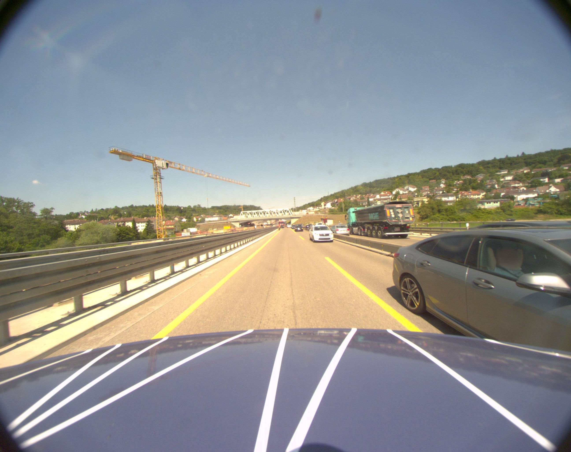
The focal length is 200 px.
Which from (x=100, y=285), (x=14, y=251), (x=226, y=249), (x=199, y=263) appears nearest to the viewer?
(x=100, y=285)

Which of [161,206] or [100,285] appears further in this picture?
[161,206]

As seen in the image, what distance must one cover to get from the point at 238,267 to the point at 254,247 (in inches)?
288

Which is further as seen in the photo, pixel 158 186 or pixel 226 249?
pixel 158 186

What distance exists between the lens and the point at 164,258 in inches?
232

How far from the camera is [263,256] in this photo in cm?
1109

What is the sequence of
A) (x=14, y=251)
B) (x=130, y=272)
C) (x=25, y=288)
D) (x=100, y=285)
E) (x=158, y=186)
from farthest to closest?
(x=158, y=186)
(x=14, y=251)
(x=130, y=272)
(x=100, y=285)
(x=25, y=288)

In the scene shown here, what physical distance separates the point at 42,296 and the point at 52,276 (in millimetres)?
303

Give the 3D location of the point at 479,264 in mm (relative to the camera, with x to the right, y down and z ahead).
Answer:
(3465, 640, 3602)

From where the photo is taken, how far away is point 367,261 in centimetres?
869

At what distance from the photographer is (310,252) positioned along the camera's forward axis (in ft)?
39.7

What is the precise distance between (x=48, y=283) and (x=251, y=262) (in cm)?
665

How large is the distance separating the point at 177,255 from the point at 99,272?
2653 mm

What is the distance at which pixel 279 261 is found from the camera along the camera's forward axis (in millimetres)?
9372

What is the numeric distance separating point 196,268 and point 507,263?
8744 millimetres

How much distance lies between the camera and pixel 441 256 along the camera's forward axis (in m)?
2.93

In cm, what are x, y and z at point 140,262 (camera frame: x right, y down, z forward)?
(-366, 84, 502)

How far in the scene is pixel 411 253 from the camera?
12.1 feet

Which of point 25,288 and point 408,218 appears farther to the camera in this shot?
point 408,218

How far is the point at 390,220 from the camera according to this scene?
1660 cm

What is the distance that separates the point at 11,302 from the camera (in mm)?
2628

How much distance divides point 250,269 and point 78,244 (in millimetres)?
93024

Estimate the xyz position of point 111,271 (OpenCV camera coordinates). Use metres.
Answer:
(-3.60, 0.89, 4.13)
